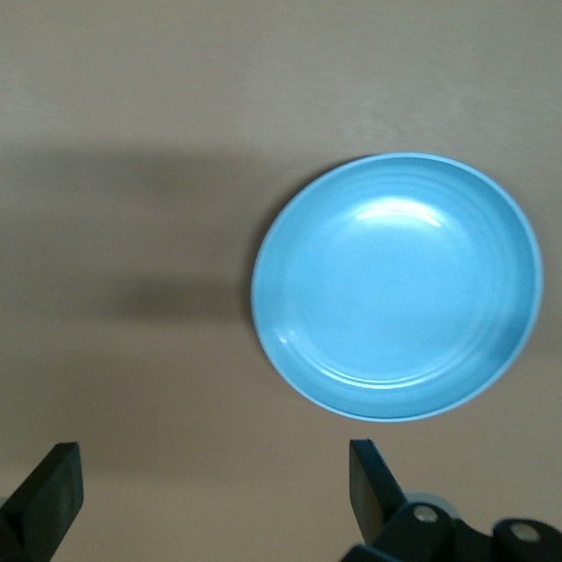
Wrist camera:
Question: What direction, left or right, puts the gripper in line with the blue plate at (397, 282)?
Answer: It's right for the blue plate at (397, 282).

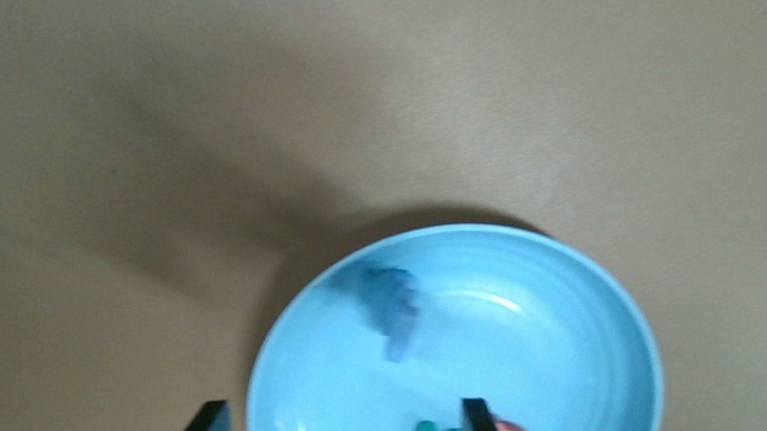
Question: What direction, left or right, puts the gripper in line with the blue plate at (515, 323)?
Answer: It's right for the blue plate at (515, 323).

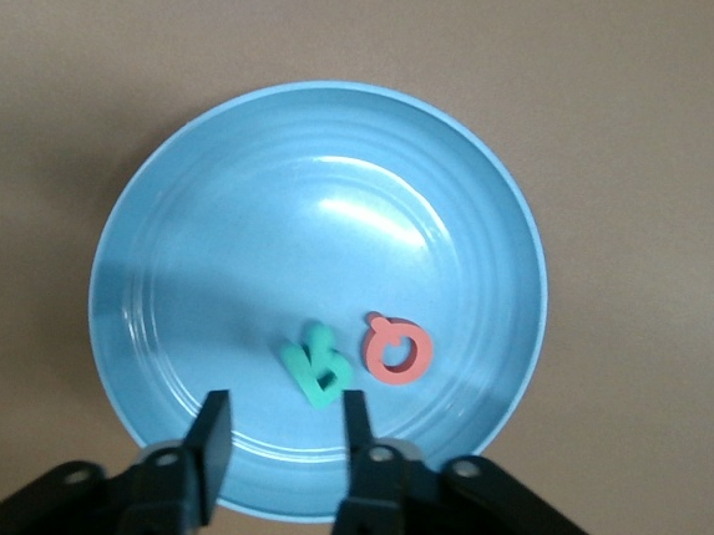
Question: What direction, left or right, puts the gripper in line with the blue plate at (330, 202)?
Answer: It's right for the blue plate at (330, 202).

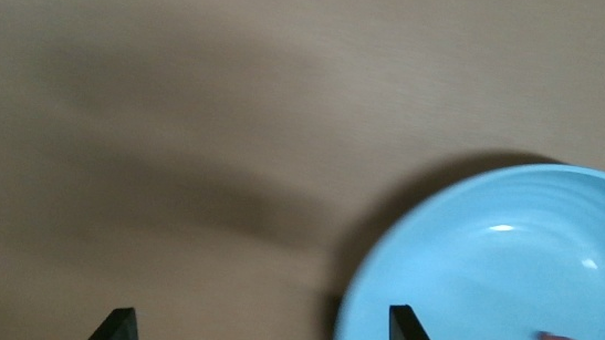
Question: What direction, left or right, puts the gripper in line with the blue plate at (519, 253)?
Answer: It's right for the blue plate at (519, 253).

